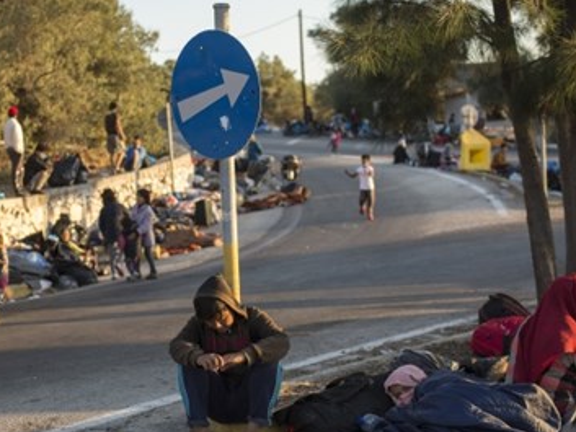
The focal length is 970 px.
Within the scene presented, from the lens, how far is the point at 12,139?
57.9 ft

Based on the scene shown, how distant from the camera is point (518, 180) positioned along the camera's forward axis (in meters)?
28.7

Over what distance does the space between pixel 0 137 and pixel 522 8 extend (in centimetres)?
2063

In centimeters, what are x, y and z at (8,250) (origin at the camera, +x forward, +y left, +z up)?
(1520, 442, -54)

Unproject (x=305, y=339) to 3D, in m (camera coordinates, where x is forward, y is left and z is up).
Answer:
(9.13, -0.17, -1.17)

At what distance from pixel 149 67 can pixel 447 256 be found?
22728 millimetres

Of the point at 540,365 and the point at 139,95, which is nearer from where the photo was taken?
the point at 540,365

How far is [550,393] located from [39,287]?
10.1 m

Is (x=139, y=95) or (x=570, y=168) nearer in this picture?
(x=570, y=168)

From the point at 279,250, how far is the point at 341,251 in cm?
145

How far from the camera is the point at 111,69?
105ft

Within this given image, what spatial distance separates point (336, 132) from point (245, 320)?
4530cm

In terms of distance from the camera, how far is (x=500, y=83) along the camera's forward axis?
7.24 metres

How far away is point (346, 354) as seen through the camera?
27.1 ft

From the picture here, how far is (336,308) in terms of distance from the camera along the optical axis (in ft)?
36.2

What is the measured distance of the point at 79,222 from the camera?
2015cm

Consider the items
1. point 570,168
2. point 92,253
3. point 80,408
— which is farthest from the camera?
point 92,253

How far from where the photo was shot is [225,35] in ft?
19.3

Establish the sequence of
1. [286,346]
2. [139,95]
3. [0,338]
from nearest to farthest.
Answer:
[286,346], [0,338], [139,95]

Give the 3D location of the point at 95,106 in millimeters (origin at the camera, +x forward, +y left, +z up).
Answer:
(28113, 5592, 3173)

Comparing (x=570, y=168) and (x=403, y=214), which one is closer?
(x=570, y=168)

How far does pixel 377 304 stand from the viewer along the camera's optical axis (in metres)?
11.3

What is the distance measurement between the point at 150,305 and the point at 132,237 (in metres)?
3.18
